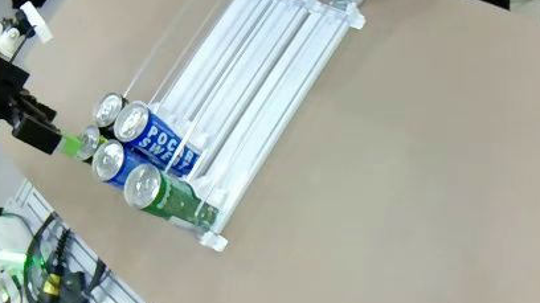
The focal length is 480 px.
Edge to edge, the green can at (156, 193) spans forty-six millimetres.
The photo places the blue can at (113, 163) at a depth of five hundred forty millimetres.
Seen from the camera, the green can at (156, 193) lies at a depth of five hundred eight millimetres.
